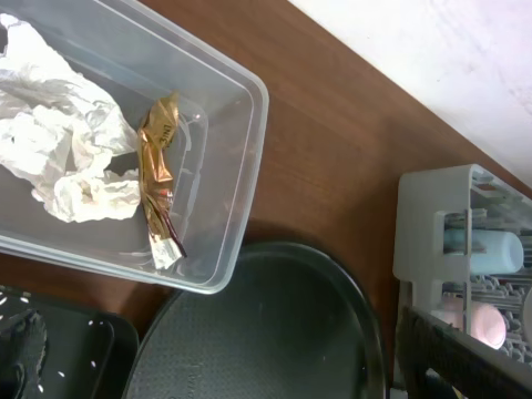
[request] Along the tool's pointing axis, how far past the tip is the gold wrapper near (160, 125)?
[reply] About 254mm.
[request] Estimate the sideways and vertical offset of the white tissue near (29, 112) from the gripper's line of sight.
[reply] 143mm left, 14mm up.
[request] How far to the left or right of where the gripper is pointing is the gold wrapper near (160, 125)?
[reply] 58mm left.
[request] would 360mm of forward travel leave the gripper short of the white tissue near (29, 112)
[reply] No.
